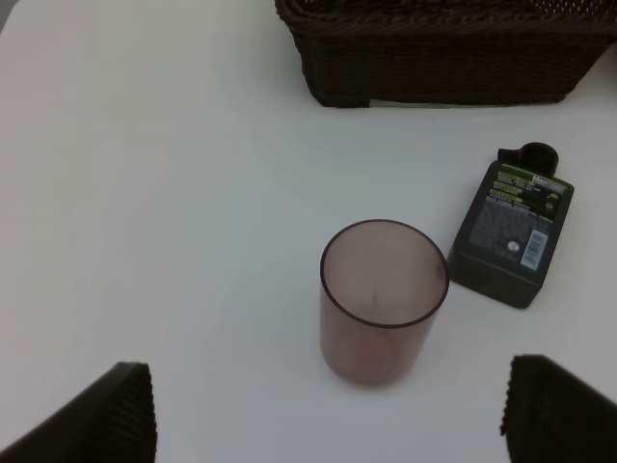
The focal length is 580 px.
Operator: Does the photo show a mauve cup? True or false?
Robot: true
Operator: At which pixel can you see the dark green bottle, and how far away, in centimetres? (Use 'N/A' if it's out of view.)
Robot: (511, 231), 40 centimeters
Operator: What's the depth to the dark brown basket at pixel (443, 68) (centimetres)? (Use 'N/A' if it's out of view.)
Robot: 47 centimeters
